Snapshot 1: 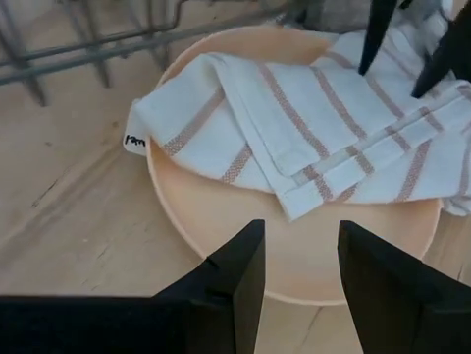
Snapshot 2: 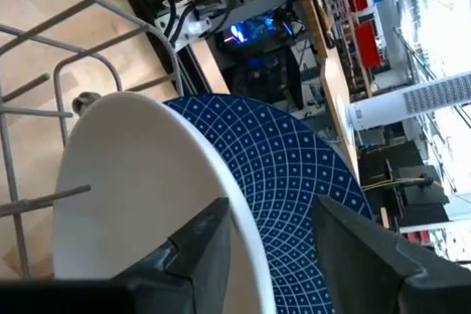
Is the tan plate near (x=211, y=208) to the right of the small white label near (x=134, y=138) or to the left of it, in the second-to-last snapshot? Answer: right
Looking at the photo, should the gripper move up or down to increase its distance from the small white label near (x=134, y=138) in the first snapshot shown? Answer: down
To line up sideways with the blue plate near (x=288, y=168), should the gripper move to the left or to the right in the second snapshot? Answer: right
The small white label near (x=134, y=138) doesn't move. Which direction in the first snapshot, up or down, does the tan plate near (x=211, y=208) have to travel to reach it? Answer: up
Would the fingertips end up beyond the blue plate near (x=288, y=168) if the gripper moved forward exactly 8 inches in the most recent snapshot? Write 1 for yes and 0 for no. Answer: 1
